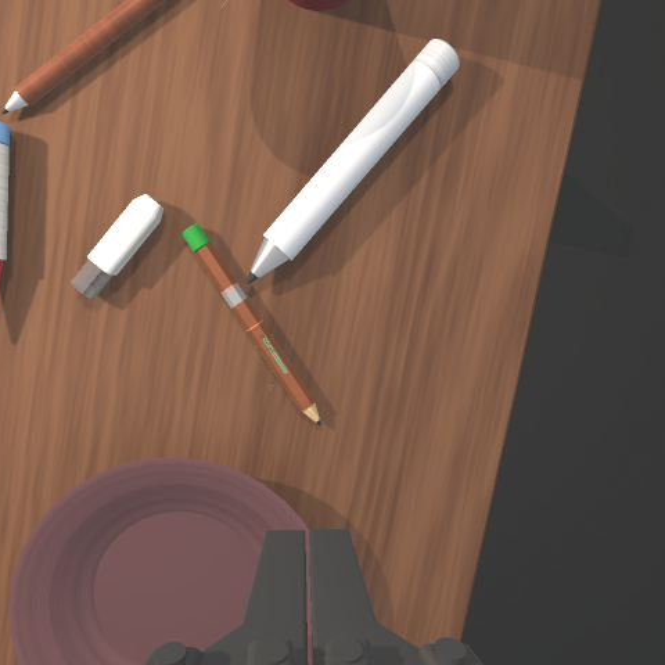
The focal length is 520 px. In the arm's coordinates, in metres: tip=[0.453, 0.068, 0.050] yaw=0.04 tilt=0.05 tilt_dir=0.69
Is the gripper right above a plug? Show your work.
Plug: pixel (118, 245)
Where the gripper would land: (292, 407)
Error right in the picture ≈ -0.079 m
Error up in the picture ≈ 0.082 m
Picture right, in the arm's axes = (cos(yaw), sin(yaw)) = (cos(0.04), sin(0.04)) = (0.999, 0.040)
Picture up, in the arm's axes = (-sin(yaw), cos(yaw)) = (-0.040, 0.999)
Move = error right · picture right + error up · picture up = -0.079 · (0.999, 0.040) + 0.082 · (-0.040, 0.999) = (-0.082, 0.079) m
Goal = tip + move = (0.453, 0.068) + (-0.082, 0.079) = (0.371, 0.147) m
Length of the move = √((-0.082)² + 0.079²) = 0.114 m
Lined up (within 0.02 m)? 0.114 ≥ 0.02, so no
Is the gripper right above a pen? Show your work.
Pen: pixel (79, 53)
Where the gripper would land: (292, 407)
Error right in the picture ≈ -0.093 m
Error up in the picture ≈ 0.171 m
Picture right, in the arm's axes = (cos(yaw), sin(yaw)) = (cos(0.04), sin(0.04)) = (0.999, 0.040)
Picture up, in the arm's axes = (-sin(yaw), cos(yaw)) = (-0.040, 0.999)
Move = error right · picture right + error up · picture up = -0.093 · (0.999, 0.040) + 0.171 · (-0.040, 0.999) = (-0.100, 0.167) m
Goal = tip + move = (0.453, 0.068) + (-0.100, 0.167) = (0.353, 0.235) m
Length of the move = √((-0.100)² + 0.167²) = 0.195 m
Lined up (within 0.02 m)? 0.195 ≥ 0.02, so no
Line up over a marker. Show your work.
Marker: pixel (356, 157)
Where the gripper would land: (292, 407)
Error right in the picture ≈ 0.032 m
Error up in the picture ≈ 0.120 m
Picture right, in the arm's axes = (cos(yaw), sin(yaw)) = (cos(0.04), sin(0.04)) = (0.999, 0.040)
Picture up, in the arm's axes = (-sin(yaw), cos(yaw)) = (-0.040, 0.999)
Move = error right · picture right + error up · picture up = 0.032 · (0.999, 0.040) + 0.120 · (-0.040, 0.999) = (0.027, 0.121) m
Goal = tip + move = (0.453, 0.068) + (0.027, 0.121) = (0.480, 0.189) m
Length of the move = √(0.027² + 0.121²) = 0.124 m
Lined up before moving (within 0.02 m)? 0.124 ≥ 0.02, so no
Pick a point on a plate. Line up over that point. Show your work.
Plate: pixel (143, 563)
Where the gripper would land: (292, 407)
Error right in the picture ≈ -0.078 m
Error up in the picture ≈ -0.077 m
Picture right, in the arm's axes = (cos(yaw), sin(yaw)) = (cos(0.04), sin(0.04)) = (0.999, 0.040)
Picture up, in the arm's axes = (-sin(yaw), cos(yaw)) = (-0.040, 0.999)
Move = error right · picture right + error up · picture up = -0.078 · (0.999, 0.040) + (-0.077) · (-0.040, 0.999) = (-0.075, -0.080) m
Goal = tip + move = (0.453, 0.068) + (-0.075, -0.080) = (0.378, -0.012) m
Length of the move = √((-0.075)² + (-0.080)²) = 0.110 m
Lined up before moving (within 0.02 m)? 0.110 ≥ 0.02, so no
